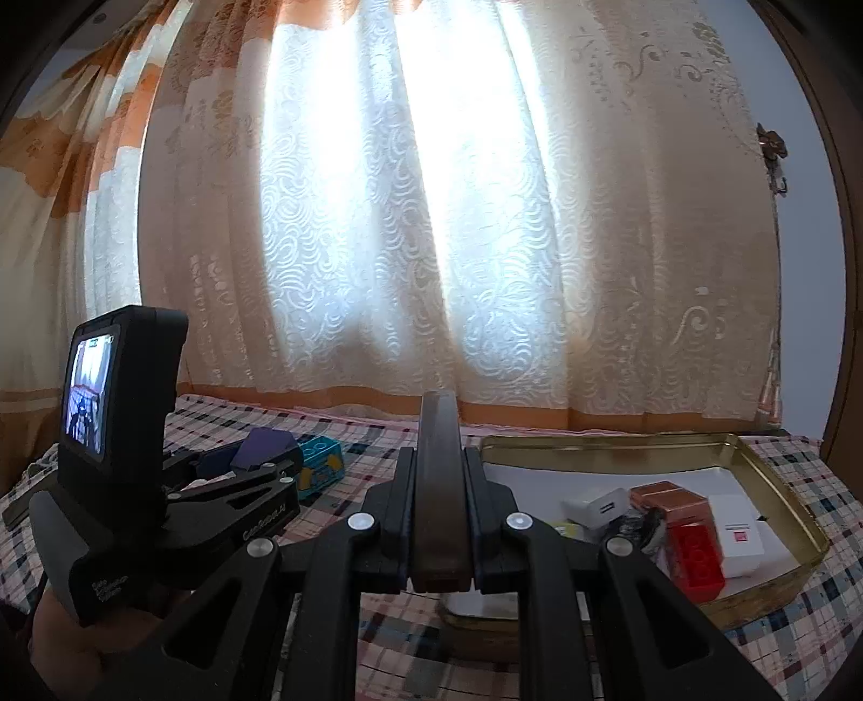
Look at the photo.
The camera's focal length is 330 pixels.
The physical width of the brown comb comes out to 1.5 cm.
